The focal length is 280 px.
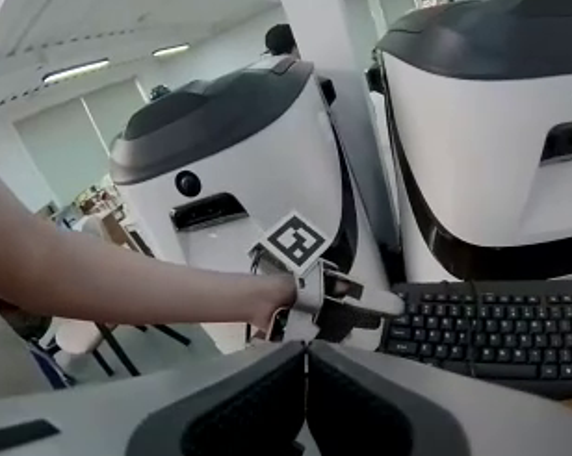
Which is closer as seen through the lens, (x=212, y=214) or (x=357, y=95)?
(x=212, y=214)

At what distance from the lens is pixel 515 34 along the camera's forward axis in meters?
0.250

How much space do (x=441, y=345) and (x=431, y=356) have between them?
0.018 metres

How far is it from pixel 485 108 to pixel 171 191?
559mm

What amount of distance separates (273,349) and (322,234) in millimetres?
241

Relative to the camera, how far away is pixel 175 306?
11.07 inches

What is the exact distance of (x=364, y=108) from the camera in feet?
3.340

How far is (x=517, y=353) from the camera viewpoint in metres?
0.257

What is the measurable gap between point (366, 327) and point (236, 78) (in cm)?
45.9

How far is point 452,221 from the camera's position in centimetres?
45.6

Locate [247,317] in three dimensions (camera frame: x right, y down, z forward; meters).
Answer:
(-0.043, 0.100, 0.307)

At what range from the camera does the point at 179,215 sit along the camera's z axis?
22.30 inches

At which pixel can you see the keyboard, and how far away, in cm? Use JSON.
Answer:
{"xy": [548, 330], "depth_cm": 25.1}

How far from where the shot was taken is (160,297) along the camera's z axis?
275mm

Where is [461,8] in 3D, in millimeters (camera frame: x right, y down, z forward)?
(255, -323, 299)

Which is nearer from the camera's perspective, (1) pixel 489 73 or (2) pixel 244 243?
(1) pixel 489 73

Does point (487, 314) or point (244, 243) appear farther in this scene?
point (244, 243)

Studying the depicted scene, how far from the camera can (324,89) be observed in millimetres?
841
